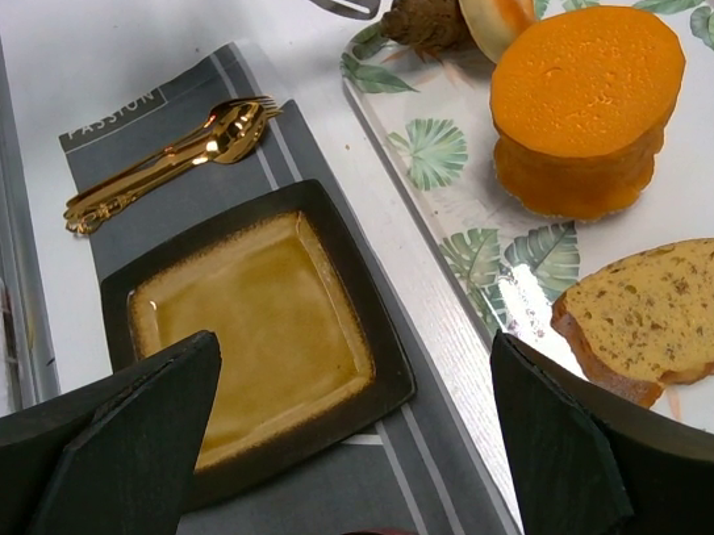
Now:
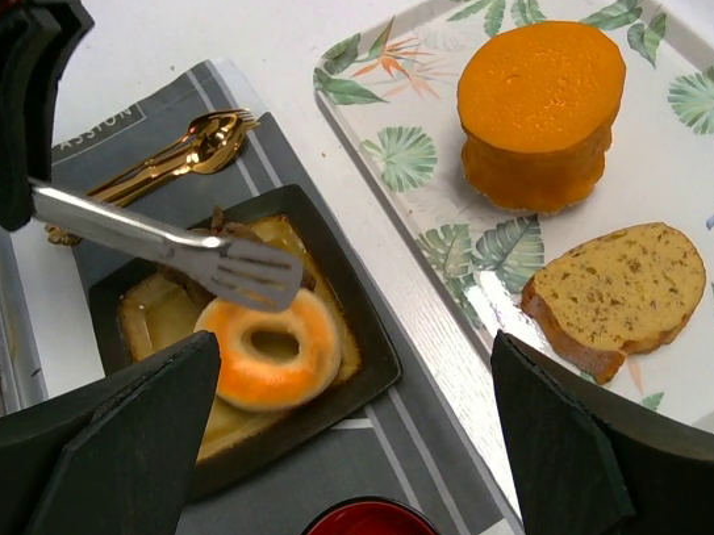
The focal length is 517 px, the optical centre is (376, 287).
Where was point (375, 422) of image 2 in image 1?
[385, 440]
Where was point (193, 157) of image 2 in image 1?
[213, 145]
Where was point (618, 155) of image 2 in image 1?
[671, 158]
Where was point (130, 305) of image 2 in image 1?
[142, 300]
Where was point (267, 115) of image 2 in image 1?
[291, 102]
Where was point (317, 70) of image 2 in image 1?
[345, 55]
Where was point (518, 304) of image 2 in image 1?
[547, 321]
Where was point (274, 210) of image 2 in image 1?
[291, 206]
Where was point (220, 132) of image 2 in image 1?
[239, 121]
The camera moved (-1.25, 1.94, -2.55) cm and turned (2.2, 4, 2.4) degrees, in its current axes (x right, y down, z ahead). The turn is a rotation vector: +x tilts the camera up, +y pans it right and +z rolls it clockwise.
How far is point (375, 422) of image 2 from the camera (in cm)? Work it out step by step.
Match in image 1: (385, 440)
Lens distortion: small
With the camera's turn undone = (385, 440) rotated by (-2.2, -4, -2.4) degrees = (356, 462)
Parallax in y = 462 - 422 = 40 px
Pixels from centre = 462 - 287 = 175 px
Depth = (focal length * move down - pixels from centre * move ahead) / parallax = (517 * 1.94 - 175 * (-2.55)) / 40 = (1002.98 - (-446.25)) / 40 = 1449.23 / 40 = 36.2 cm
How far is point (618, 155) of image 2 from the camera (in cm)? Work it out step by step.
Match in image 1: (671, 158)
Lens distortion: small
With the camera's turn undone = (671, 158) rotated by (-2.2, -4, -2.4) degrees = (618, 172)
Parallax in y = 172 - 155 = 17 px
Pixels from centre = 172 - 287 = -115 px
Depth = (focal length * move down - pixels from centre * move ahead) / parallax = (517 * 1.94 - (-115) * (-2.55)) / 17 = (1002.98 - 293.25) / 17 = 709.73 / 17 = 41.7 cm
